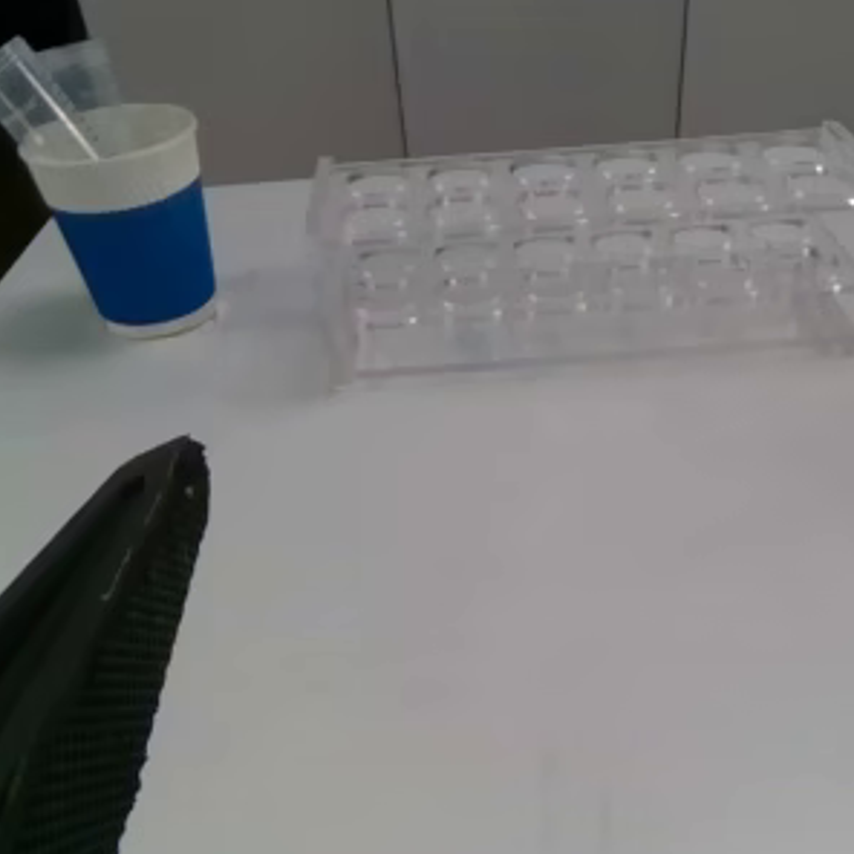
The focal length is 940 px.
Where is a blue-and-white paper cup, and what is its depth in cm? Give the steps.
Pixel: (122, 197)
Opposite edges: (95, 110), (193, 325)
Span in the image = √((193 - 95)² + (325 - 110)²) = 236 px
Actual span ≈ 10.8 cm
Distance = focal length · actual span / span in the image = 940 · 10.8 / 236 = 43.0 cm
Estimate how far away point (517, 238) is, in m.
0.387
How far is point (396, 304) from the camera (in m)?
0.398
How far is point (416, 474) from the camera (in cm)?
36.4
